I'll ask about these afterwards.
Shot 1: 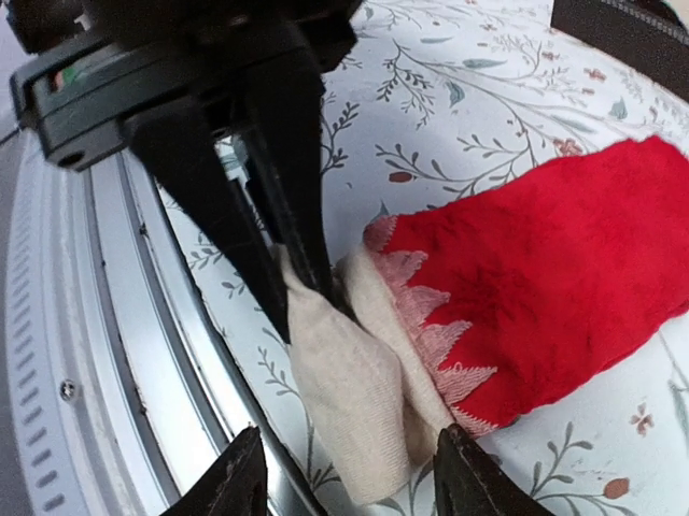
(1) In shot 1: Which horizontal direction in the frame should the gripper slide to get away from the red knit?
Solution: left
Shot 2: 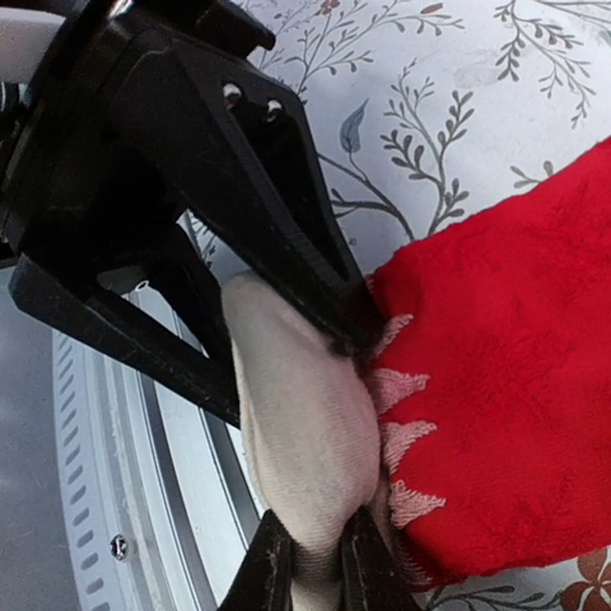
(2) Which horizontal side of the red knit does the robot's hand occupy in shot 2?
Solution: left
